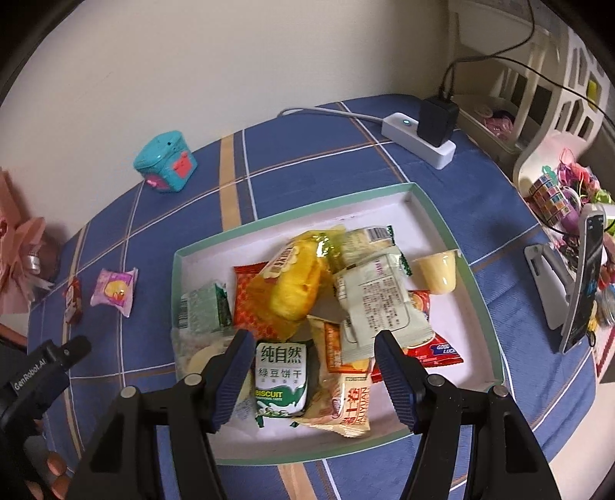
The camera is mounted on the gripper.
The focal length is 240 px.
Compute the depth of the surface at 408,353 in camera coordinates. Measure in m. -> about 0.156 m
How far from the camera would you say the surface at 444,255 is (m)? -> about 0.184 m
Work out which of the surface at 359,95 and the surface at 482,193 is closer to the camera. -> the surface at 482,193
